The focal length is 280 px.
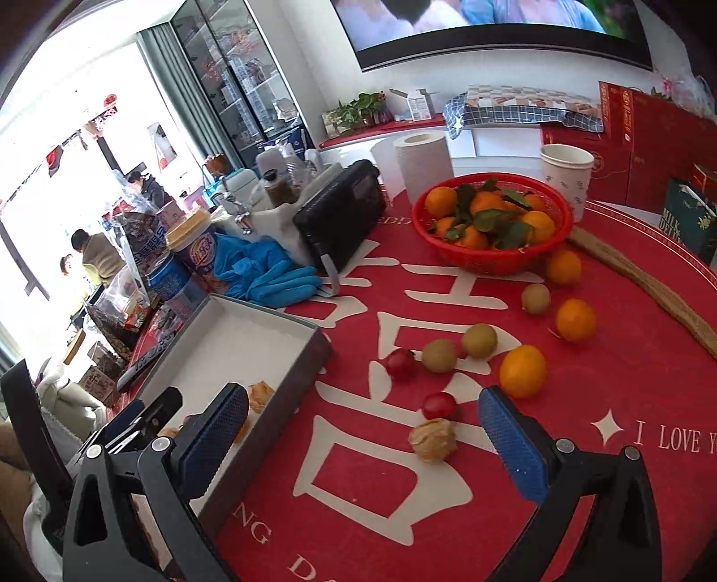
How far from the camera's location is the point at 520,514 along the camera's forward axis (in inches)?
4.42

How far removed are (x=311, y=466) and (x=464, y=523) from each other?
0.389ft

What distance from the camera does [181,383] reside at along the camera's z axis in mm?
290

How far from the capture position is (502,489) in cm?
12.9

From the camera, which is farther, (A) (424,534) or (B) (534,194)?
(B) (534,194)

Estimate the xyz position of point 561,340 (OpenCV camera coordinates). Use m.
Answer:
(0.161, 0.027, 0.179)

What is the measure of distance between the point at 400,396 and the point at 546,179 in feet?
0.955

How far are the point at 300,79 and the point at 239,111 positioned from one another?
0.664 metres

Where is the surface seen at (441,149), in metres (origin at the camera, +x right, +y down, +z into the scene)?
(0.105, -0.208, 0.313)

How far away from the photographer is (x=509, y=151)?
3.828 ft

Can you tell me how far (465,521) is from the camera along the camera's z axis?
123 millimetres

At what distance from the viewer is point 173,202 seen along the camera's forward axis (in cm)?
35.0

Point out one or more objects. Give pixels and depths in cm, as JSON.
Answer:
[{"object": "red tomato", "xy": [439, 405], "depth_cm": 16.8}]

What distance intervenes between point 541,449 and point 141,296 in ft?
2.071

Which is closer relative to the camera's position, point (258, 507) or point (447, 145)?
point (258, 507)

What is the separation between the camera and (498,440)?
0.086 m

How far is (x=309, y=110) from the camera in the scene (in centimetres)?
160.7

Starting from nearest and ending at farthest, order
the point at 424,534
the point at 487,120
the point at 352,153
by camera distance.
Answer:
1. the point at 424,534
2. the point at 487,120
3. the point at 352,153
